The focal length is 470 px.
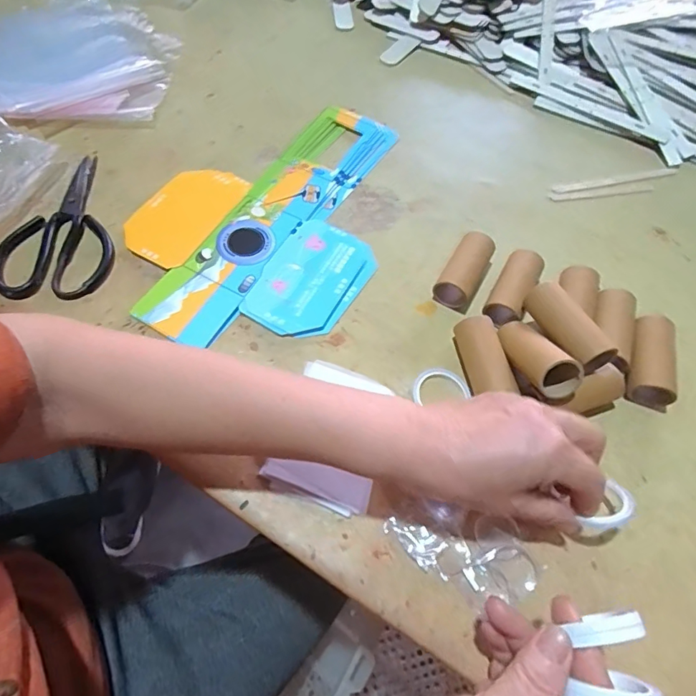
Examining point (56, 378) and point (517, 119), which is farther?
point (517, 119)

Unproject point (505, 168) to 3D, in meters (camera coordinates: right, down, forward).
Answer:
(0.176, -0.205, 0.538)

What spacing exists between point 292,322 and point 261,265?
0.069 metres

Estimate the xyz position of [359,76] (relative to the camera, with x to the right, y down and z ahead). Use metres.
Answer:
(0.013, -0.373, 0.621)

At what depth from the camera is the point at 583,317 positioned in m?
0.392

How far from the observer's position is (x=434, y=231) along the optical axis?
0.486m

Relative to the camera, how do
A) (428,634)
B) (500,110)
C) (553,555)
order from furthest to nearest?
(500,110)
(553,555)
(428,634)

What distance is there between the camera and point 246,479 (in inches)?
13.41

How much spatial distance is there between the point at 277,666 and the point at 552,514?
0.341m

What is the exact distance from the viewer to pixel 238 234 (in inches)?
17.86

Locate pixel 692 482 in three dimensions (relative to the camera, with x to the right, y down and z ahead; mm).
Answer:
(255, 99, 385)

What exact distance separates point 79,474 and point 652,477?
22.55 inches

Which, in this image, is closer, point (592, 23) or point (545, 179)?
point (545, 179)

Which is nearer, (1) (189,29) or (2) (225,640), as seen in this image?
(2) (225,640)

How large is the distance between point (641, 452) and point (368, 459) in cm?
24.0

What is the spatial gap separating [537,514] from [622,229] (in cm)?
35.2

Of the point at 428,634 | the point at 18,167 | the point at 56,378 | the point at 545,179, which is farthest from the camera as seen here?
the point at 545,179

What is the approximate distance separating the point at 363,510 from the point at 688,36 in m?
0.738

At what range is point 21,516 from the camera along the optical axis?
0.428 m

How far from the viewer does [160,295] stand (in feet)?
1.323

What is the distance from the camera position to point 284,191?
482mm

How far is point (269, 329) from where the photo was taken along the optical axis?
40.6 cm

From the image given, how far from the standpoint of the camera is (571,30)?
2.076 feet
